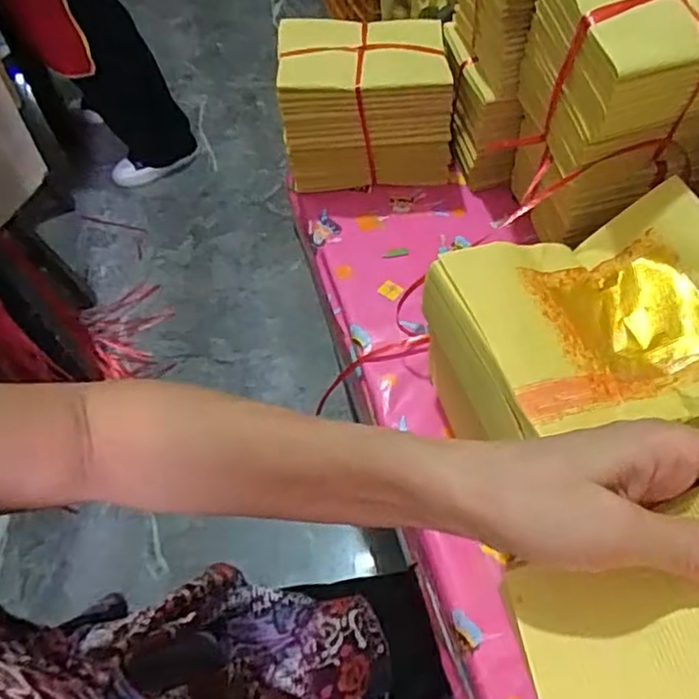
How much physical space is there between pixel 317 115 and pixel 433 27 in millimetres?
153

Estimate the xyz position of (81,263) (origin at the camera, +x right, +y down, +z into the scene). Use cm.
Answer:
(-62.1, -21.8, 162.4)

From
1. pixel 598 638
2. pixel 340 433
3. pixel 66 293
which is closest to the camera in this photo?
pixel 598 638

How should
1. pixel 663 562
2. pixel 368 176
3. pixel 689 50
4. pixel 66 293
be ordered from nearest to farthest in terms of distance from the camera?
1. pixel 663 562
2. pixel 689 50
3. pixel 368 176
4. pixel 66 293

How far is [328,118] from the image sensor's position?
587 mm

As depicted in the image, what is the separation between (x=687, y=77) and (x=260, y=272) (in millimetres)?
1296

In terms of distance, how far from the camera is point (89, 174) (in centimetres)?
183.9

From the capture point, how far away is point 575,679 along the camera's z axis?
0.788ft

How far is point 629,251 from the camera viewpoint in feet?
1.458

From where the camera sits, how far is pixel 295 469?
0.990ft

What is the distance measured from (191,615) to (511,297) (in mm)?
361

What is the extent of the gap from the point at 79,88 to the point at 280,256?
0.890 meters

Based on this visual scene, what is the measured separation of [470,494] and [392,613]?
470 millimetres

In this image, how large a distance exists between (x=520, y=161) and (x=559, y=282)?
22.4cm

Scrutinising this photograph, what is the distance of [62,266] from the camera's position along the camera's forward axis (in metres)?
1.609

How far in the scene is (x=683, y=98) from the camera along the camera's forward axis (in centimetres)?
40.6

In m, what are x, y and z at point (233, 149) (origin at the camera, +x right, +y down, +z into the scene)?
(-0.318, -0.573, 1.814)

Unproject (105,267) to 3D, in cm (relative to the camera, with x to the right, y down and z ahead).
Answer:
(-56.6, -20.9, 162.0)

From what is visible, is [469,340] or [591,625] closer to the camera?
[591,625]

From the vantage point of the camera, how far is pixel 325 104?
57.3cm

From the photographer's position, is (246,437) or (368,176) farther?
(368,176)

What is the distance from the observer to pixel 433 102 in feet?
1.889

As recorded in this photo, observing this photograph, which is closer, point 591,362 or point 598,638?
point 598,638
